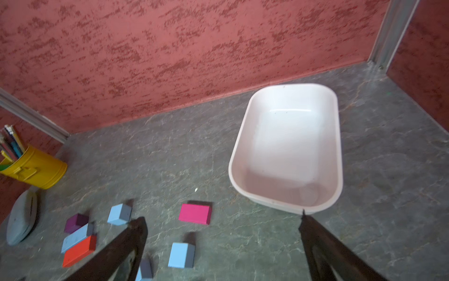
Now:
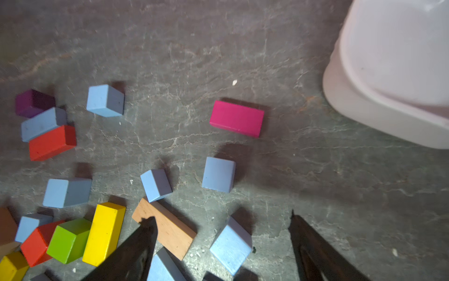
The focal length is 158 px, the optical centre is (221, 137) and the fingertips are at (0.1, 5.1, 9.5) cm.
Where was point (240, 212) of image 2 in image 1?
out of view
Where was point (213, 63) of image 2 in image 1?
[185, 179]
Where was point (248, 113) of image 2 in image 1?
[200, 209]
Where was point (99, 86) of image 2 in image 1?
[117, 205]
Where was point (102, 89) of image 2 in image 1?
[119, 206]
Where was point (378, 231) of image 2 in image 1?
out of view
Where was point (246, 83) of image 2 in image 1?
[202, 189]
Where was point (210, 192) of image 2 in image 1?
[178, 273]
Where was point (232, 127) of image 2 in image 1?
[191, 220]
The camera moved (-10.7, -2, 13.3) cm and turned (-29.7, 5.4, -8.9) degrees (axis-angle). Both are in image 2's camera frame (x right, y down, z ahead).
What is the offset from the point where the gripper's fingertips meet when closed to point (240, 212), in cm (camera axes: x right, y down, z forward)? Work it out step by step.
In image 1: out of view, so can't triangulate
Estimated depth ≈ 17.9 cm
Right of the camera ≈ 2.1 cm
Down from the camera ≈ 7.9 cm
From the fingertips = (right, down, depth) - fingertips = (2.1, 7.9, 17.9) - (0.1, 5.1, 9.5) = (2.0, 2.8, 8.4) cm
If I closed now, would that point be between the fingertips? no
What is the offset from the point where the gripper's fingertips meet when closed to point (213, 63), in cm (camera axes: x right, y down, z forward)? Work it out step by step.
In image 1: (185, 179)
Lens distortion: small
Corrected for the turn = (185, 179) rotated by (29.7, -5.4, 8.9) degrees = (169, 88)
Parallax in x = 169 - 213 = -44 px
Pixels from centre = 169 - 221 = -52 px
Depth = (focal length × move right - pixels from centre × move ahead) / parallax = (158 × (-10.7) - (-52) × 13.3) / (-44) = (-1690.6 - (-691.6)) / (-44) = -999 / (-44) = 22.7 cm
Right of the camera ≈ -1.1 cm
Down from the camera ≈ -9.9 cm
From the fingertips = (right, down, depth) - fingertips = (-1.1, -9.9, 22.7) - (0.1, 5.1, 9.5) = (-1.2, -15.0, 13.2) cm
If I closed now, would that point be between the fingertips? no
